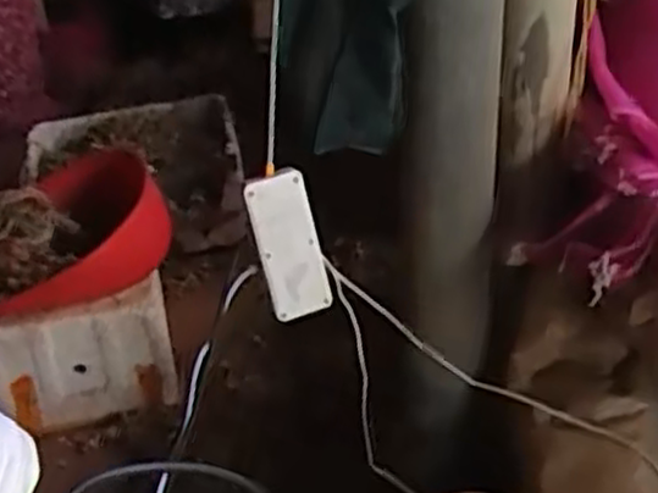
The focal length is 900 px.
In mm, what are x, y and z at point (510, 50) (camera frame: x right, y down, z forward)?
(256, -276, 1283)

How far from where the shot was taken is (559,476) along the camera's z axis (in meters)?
1.34

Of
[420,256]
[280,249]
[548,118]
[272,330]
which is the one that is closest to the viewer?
[280,249]

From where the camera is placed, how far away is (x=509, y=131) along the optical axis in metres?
1.38

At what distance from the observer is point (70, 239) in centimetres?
211.6

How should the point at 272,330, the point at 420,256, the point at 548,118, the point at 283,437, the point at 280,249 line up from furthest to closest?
1. the point at 272,330
2. the point at 283,437
3. the point at 420,256
4. the point at 548,118
5. the point at 280,249

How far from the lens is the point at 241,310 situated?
241.8cm

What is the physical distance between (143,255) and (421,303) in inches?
32.75

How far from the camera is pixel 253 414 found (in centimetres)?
206.6

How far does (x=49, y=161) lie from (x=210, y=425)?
3.427ft

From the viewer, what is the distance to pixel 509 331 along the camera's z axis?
1496 millimetres

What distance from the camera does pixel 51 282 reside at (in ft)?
6.76

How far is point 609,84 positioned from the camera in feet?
4.36

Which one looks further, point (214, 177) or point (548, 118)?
point (214, 177)

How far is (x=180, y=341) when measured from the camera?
2.67 meters

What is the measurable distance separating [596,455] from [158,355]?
3.550 ft

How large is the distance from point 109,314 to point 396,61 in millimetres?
1069

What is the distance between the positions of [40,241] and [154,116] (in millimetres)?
693

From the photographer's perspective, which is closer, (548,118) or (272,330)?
(548,118)

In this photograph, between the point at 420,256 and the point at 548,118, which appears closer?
the point at 548,118

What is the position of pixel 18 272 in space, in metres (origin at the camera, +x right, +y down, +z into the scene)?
(-0.725, 0.061, 2.079)

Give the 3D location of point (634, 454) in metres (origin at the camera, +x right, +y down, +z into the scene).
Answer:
(0.441, 0.301, 1.327)

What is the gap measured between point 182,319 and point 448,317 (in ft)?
4.25
